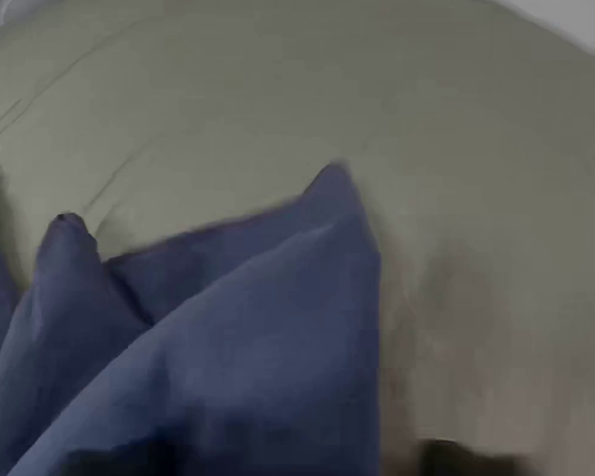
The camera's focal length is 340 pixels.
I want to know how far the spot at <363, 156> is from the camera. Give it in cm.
~17.4 cm
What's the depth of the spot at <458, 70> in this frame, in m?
~0.245 m
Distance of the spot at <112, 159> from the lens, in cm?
~18.3 cm
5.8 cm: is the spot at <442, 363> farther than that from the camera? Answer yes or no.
Yes
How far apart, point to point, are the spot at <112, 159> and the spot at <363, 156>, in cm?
~14.3 cm
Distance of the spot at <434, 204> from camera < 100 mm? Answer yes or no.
No
